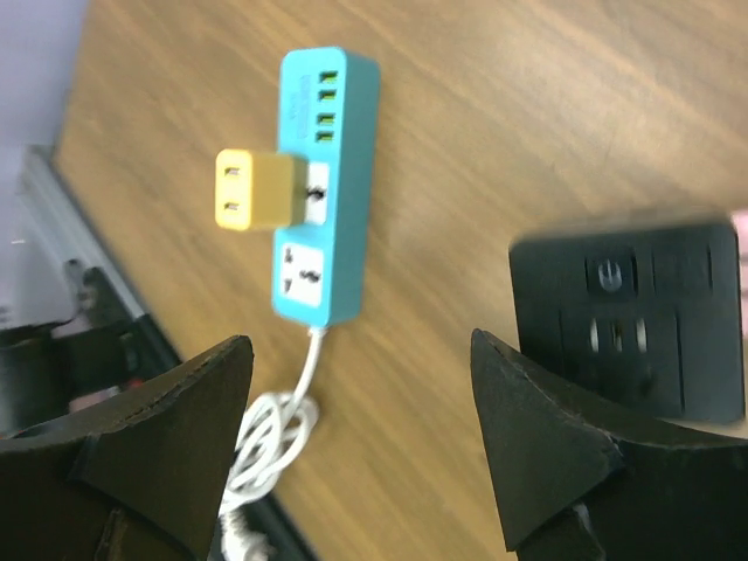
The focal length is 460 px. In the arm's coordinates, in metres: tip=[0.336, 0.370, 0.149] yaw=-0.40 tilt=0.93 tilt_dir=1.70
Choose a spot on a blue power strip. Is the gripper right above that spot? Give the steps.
Blue power strip: at (329, 110)
Where the gripper would land: (489, 300)
Gap right in the image: about -0.078 m
Gap up in the image: about 0.103 m
Image right, in the arm's axes = (cos(yaw), sin(yaw)) = (cos(-0.40), sin(-0.40)) = (0.921, -0.389)
Image up, in the arm's axes = (-sin(yaw), cos(yaw)) = (0.389, 0.921)
Move = gap right * image right + gap up * image up = -0.078 * (0.921, -0.389) + 0.103 * (0.389, 0.921) = (-0.032, 0.125) m
Target = tip + move = (0.336, 0.370) + (-0.032, 0.125) = (0.304, 0.495) m
Length of the move = sqrt((-0.032)^2 + 0.125^2) = 0.129 m
Lined up (within 0.02 m)? 0.129 >= 0.02, so no
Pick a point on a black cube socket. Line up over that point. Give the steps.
Black cube socket: at (627, 300)
Where the gripper would land: (489, 300)
Gap right in the image: about 0.074 m
Gap up in the image: about 0.016 m
Image right, in the arm's axes = (cos(yaw), sin(yaw)) = (cos(-0.40), sin(-0.40)) = (0.921, -0.389)
Image up, in the arm's axes = (-sin(yaw), cos(yaw)) = (0.389, 0.921)
Move = gap right * image right + gap up * image up = 0.074 * (0.921, -0.389) + 0.016 * (0.389, 0.921) = (0.074, -0.014) m
Target = tip + move = (0.336, 0.370) + (0.074, -0.014) = (0.410, 0.356) m
Length of the move = sqrt(0.074^2 + (-0.014)^2) = 0.075 m
Lined up before the move (within 0.02 m)? 0.075 >= 0.02, so no
